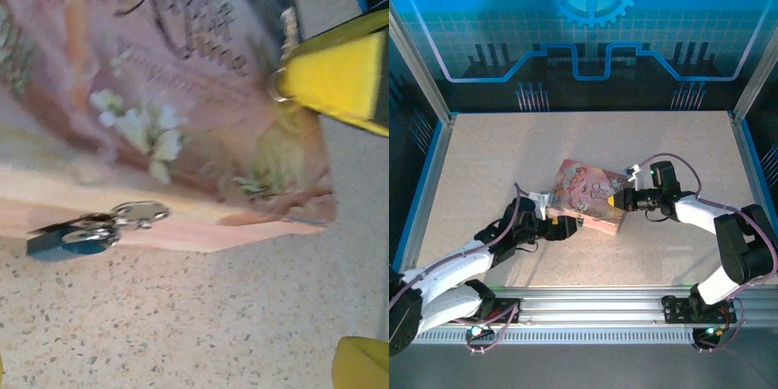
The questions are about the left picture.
1. how far r the fingers from the pink tin located at (140,87)
Report lengths in cm.
Around 9.1 centimetres to the pink tin located at (140,87).
2. Is the padlock located at (73,239) sitting left or right of the fingertips?
Looks like left.
3. Would a 9 centimetres advance of the TCP along its approach vector fall short of the padlock located at (73,239)? Write 1 for yes and 0 for no.
0
